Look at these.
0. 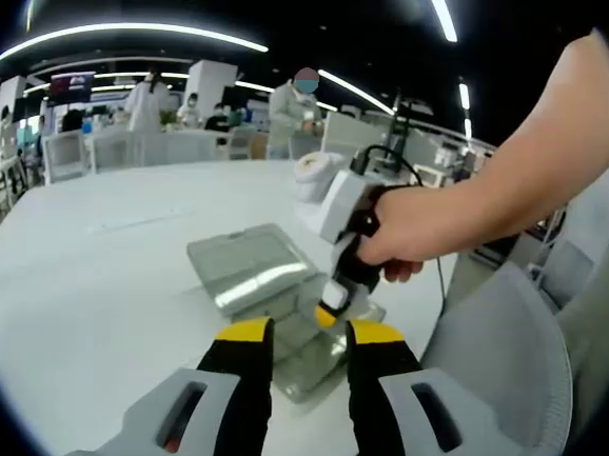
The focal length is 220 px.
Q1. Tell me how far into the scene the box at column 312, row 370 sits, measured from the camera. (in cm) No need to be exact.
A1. 22

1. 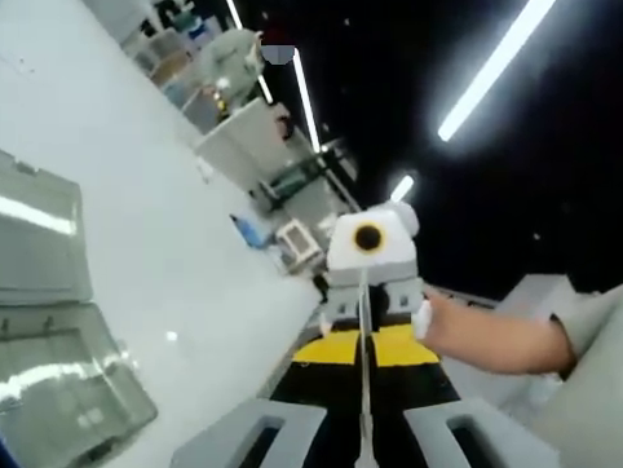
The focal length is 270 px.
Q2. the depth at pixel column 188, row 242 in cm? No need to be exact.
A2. 58

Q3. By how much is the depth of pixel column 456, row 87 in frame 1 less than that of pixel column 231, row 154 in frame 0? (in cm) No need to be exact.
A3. 52

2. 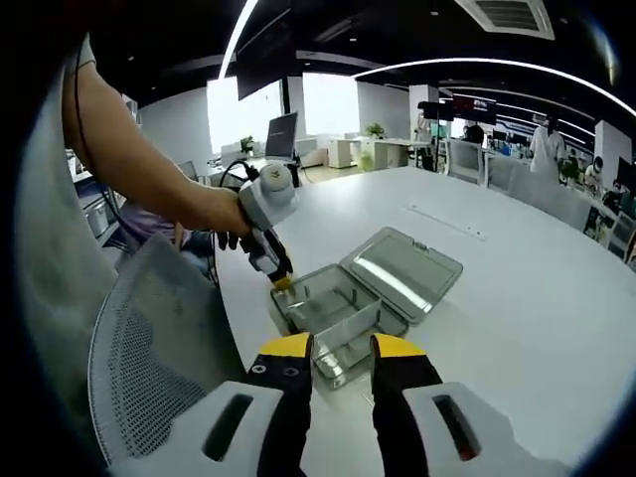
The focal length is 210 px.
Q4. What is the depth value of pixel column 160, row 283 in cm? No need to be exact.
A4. 23

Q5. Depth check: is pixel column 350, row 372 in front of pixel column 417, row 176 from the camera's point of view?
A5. yes

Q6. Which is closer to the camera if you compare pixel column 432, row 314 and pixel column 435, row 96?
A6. pixel column 432, row 314

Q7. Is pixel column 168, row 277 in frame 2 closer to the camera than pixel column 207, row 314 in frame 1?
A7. yes

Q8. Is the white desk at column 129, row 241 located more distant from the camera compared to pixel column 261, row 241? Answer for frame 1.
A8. no

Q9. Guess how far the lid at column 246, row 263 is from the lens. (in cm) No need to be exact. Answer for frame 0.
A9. 30

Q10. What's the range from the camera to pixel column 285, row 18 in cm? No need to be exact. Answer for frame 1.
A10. 365

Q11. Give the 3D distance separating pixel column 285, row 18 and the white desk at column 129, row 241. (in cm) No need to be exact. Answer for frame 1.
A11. 492

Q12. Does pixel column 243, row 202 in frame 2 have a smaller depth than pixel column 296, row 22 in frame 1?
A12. yes

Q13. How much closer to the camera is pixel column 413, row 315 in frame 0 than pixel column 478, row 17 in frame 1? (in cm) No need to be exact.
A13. 110

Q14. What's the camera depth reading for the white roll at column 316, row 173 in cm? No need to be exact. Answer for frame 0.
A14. 19

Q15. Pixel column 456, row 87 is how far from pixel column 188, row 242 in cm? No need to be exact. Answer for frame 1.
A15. 281

